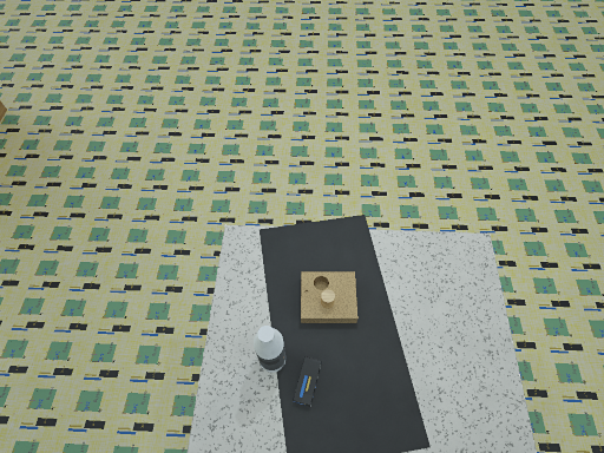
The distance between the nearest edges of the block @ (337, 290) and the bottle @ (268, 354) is 6.9 cm.
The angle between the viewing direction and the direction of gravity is 32°.
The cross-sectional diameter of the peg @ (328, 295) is 2.9 cm.
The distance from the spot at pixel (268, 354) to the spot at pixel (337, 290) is 23.3 cm.
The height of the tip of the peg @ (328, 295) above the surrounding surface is 3.5 cm.
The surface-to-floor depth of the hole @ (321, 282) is 2.8 cm.
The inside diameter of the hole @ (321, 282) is 3.4 cm.
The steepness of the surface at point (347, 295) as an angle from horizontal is 0°.
